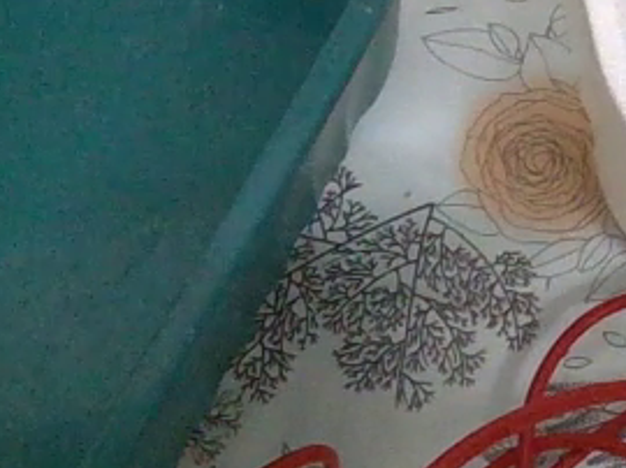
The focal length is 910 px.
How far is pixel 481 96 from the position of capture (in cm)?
21.8

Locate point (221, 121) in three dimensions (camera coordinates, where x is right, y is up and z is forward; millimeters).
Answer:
(-21, 27, 221)

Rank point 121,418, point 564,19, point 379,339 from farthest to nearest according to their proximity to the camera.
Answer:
1. point 564,19
2. point 379,339
3. point 121,418

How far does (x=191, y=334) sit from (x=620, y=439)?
9.2 centimetres

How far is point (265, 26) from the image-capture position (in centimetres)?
22.8

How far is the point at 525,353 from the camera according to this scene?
0.194m

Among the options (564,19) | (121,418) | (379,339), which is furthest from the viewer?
(564,19)

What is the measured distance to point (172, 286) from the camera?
0.208 m

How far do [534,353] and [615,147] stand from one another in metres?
0.051

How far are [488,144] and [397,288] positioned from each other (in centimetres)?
4.2

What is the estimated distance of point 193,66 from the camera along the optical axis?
22.7cm

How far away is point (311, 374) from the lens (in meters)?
0.199

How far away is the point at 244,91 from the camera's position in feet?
0.730

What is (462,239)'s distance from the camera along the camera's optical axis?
0.675 ft

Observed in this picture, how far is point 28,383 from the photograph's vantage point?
0.670ft

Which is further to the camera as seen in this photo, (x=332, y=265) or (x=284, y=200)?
(x=332, y=265)

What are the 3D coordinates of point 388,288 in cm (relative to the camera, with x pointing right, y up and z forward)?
(1.7, -1.2, 20.4)

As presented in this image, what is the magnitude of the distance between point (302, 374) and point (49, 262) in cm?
6.2

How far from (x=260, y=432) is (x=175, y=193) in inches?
2.29

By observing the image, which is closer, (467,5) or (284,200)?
(284,200)

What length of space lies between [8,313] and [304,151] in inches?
3.73

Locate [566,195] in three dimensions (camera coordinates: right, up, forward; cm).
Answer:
(5.9, 0.9, 20.6)

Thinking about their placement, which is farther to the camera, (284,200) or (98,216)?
(98,216)
